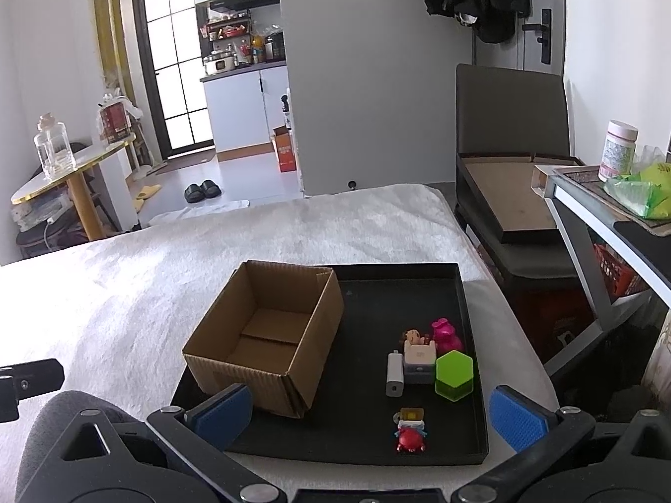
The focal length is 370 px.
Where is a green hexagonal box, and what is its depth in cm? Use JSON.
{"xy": [454, 368], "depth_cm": 39.2}
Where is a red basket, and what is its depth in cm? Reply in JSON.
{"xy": [623, 281], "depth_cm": 51.1}
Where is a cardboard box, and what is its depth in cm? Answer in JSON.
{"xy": [269, 327], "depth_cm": 50.1}
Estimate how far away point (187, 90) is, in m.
2.39
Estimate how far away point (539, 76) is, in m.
0.79
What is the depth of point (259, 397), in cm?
37.4
